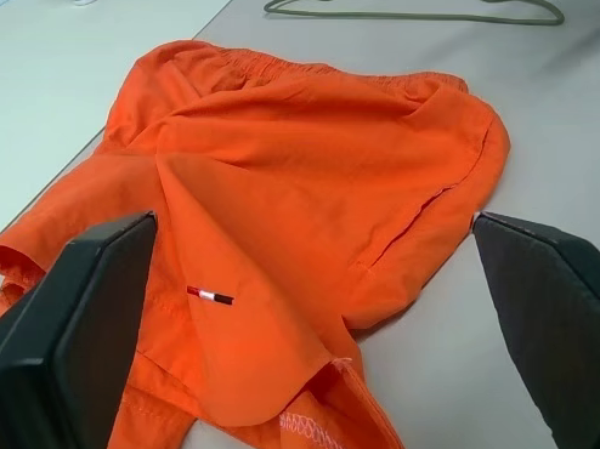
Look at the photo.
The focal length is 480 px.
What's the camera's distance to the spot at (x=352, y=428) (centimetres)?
Approximately 17.7 cm.
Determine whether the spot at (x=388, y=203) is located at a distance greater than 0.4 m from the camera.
Nope.
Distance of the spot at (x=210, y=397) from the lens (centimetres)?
Approximately 19.3 cm.
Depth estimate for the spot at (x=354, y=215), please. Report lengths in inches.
Approximately 10.6 in.
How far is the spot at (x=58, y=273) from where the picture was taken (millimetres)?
Approximately 70 mm.
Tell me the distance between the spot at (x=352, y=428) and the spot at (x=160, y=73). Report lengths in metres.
Approximately 0.311 m.
